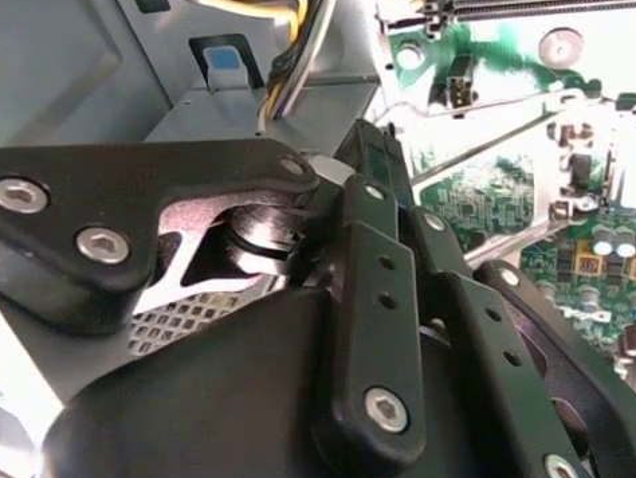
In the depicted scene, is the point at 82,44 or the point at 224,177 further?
the point at 82,44

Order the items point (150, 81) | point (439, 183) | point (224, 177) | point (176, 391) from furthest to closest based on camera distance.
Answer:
point (150, 81) > point (439, 183) > point (224, 177) > point (176, 391)

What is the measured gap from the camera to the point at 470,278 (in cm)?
12.1

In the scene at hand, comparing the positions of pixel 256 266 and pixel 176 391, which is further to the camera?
pixel 256 266

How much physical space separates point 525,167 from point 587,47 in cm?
4.5

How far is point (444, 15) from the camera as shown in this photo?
14.5cm

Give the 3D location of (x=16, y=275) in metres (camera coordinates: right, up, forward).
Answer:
(-0.041, -0.005, 0.072)

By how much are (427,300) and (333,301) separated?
0.105 feet

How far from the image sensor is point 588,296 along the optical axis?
0.688ft

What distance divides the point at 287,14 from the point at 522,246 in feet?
0.414

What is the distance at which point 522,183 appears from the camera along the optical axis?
188 millimetres

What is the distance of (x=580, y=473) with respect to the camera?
2.90 inches

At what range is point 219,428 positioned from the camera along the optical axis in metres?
0.064

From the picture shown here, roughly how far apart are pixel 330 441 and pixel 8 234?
1.96 inches

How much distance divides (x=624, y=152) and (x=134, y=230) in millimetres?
146

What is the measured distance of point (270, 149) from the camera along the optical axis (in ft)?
0.396

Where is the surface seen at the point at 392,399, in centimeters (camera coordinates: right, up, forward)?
(1.0, -2.1, 7.0)

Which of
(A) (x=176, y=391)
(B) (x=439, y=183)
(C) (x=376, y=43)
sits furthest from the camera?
(B) (x=439, y=183)

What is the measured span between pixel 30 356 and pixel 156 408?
0.021m

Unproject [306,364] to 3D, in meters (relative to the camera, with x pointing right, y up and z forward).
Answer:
(-0.002, -0.019, 0.079)

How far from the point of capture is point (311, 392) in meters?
0.075

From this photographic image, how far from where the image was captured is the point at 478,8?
145 mm

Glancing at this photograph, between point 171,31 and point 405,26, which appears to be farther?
point 171,31
